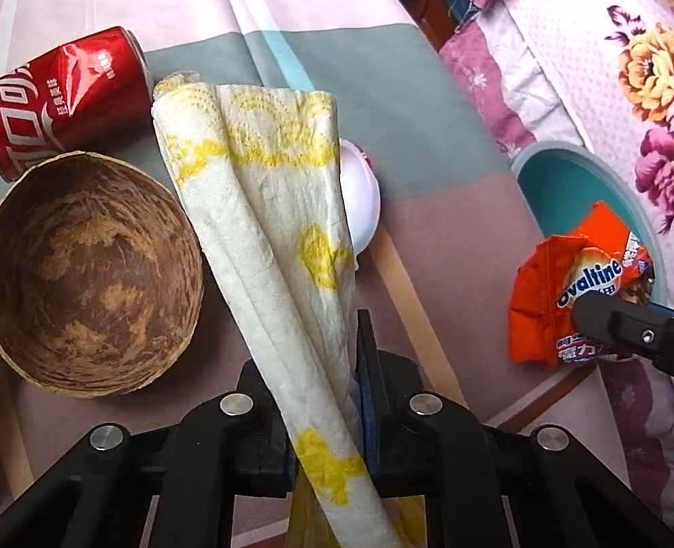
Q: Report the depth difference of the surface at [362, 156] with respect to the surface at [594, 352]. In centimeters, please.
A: around 5.0 centimeters
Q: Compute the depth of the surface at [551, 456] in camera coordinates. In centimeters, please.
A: around 6.5 centimeters
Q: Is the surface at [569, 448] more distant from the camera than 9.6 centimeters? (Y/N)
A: N
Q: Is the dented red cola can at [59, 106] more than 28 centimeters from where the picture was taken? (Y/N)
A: N
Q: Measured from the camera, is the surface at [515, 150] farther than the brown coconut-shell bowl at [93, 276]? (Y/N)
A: Y
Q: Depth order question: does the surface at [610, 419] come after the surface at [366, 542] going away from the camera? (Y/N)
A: Y
